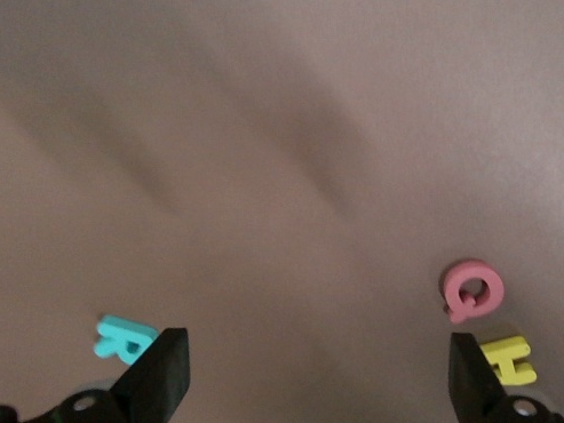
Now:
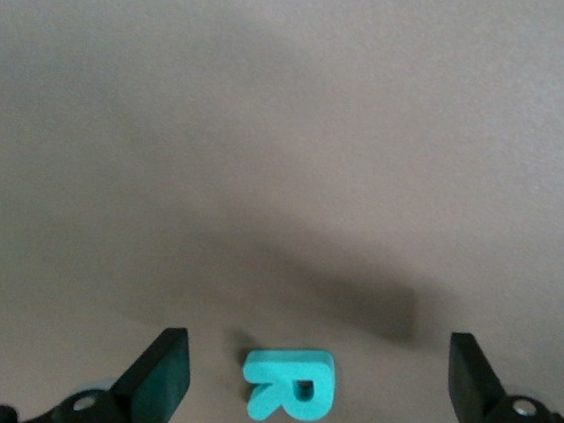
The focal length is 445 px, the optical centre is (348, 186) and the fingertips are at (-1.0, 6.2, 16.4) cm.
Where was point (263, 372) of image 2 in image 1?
[110, 330]
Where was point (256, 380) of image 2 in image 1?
[104, 333]
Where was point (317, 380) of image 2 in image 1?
[142, 343]
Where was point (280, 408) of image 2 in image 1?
[116, 354]
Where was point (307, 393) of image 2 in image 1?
[134, 348]
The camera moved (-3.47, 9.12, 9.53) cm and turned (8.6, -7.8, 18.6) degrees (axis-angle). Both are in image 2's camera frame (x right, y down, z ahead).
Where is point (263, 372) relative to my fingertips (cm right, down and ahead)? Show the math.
Same point in image 1: (110, 330)
Lens distortion: small
Without the rotation = (110, 330) rotated by (-8.6, 7.8, -18.6) degrees = (237, 459)
Disparity in y = 459 − 372 = 87 px
Pixels from centre = 459 − 186 = 273 px
Depth = (focal length × move down − pixels from centre × move ahead) ÷ disparity = (445 × 9.12 − 273 × 9.53) ÷ 87 = (4058.4 − 2601.69) ÷ 87 = 1456.71 ÷ 87 = 16.7 cm
Right of the camera = (x − centre x) × depth ÷ focal length = (263 − 348) × 16.7 ÷ 445 = -3.2 cm
Down from the camera = (y − centre y) × depth ÷ focal length = (372 − 186) × 16.7 ÷ 445 = 7.0 cm
From the fingertips = (right, down, depth) − fingertips = (-3.2, 7.0, 16.7) − (-1.0, 6.2, 16.4) = (-2.2, 0.8, 0.3) cm
Is that point where the fingertips would close? maybe
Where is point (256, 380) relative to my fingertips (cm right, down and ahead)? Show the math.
Same point in image 1: (104, 333)
Lens distortion: small
Without the rotation = (104, 333) rotated by (-8.6, 7.8, -18.6) degrees = (232, 463)
Disparity in y = 463 − 380 = 83 px
Pixels from centre = 463 − 186 = 277 px
Depth = (focal length × move down − pixels from centre × move ahead) ÷ disparity = (445 × 9.12 − 277 × 9.53) ÷ 83 = (4058.4 − 2639.81) ÷ 83 = 1418.59 ÷ 83 = 17.1 cm
Right of the camera = (x − centre x) × depth ÷ focal length = (256 − 348) × 17.1 ÷ 445 = -3.5 cm
Down from the camera = (y − centre y) × depth ÷ focal length = (380 − 186) × 17.1 ÷ 445 = 7.5 cm
From the fingertips = (right, down, depth) − fingertips = (-3.5, 7.5, 17.1) − (-1.0, 6.2, 16.4) = (-2.5, 1.3, 0.7) cm
Is that point where the fingertips would close? maybe
